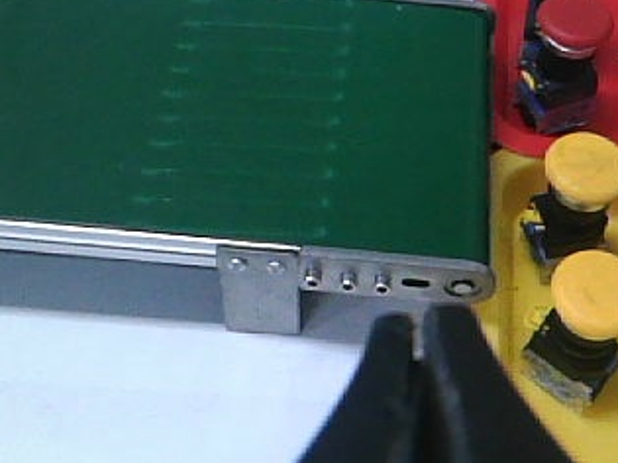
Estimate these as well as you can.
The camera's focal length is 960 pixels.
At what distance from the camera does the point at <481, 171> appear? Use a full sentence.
Relative to the camera, the point at <481, 171> sits at a depth of 42.0 cm.

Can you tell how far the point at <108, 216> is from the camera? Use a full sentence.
The image puts the point at <108, 216> at a depth of 40.4 cm.

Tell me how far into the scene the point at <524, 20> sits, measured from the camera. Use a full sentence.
The point at <524, 20> sits 56.0 cm from the camera.

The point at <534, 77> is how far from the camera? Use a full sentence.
The range from the camera to the point at <534, 77> is 48.6 cm.

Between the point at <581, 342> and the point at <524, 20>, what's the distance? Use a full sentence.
distance from the point at <581, 342> to the point at <524, 20> is roughly 24.0 cm

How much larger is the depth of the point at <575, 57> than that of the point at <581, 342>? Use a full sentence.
The offset in depth of the point at <575, 57> relative to the point at <581, 342> is 6.9 cm.

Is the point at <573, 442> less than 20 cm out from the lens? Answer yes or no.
no

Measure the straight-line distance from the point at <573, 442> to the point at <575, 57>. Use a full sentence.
Measured in 3D, the distance from the point at <573, 442> to the point at <575, 57> is 18.2 cm.

